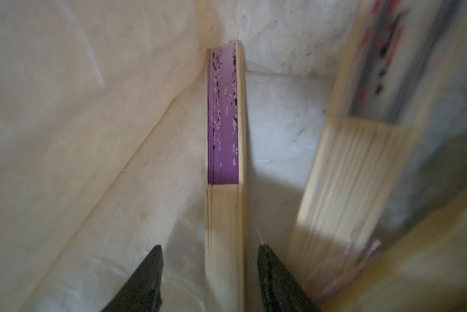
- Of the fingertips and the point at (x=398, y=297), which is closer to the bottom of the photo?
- the point at (x=398, y=297)
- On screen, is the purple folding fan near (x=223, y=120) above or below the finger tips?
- above
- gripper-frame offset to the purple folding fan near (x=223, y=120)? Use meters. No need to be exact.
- 0.00 m right, 0.05 m up, 0.06 m forward
